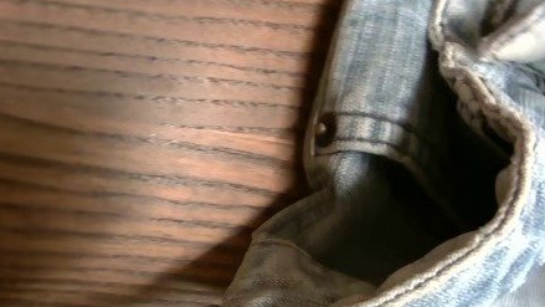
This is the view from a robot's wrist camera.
Question: Please tell me the depth of point (40,219) as seen from the camera.
A: 9.6cm
B: 5.5cm
Answer: A

Question: Taking 6cm as the threshold, is point (271,168) beyond it from the camera?
A: No
B: Yes
Answer: B

Question: What's the depth of point (5,95) in this frame?
A: 41.3cm
B: 15.4cm
C: 9.4cm
D: 25.2cm
Answer: C

Question: From point (80,160), how far is point (189,96)?
A: 0.9cm
B: 3.4cm
C: 0.4cm
D: 1.7cm
Answer: B

Question: depth from camera for point (189,96)
A: 11.3cm
B: 24.7cm
Answer: A

Question: the depth at point (80,160)?
A: 10.1cm
B: 1.4cm
C: 2.7cm
D: 5.2cm
Answer: A

Question: I want to know how far point (164,218) is from the camera.
A: 34.1cm
B: 16.0cm
C: 11.0cm
D: 23.4cm
Answer: C

Question: If I'm looking through this camera, how far away is point (205,223)?
A: 3.7cm
B: 11.5cm
C: 6.5cm
Answer: B

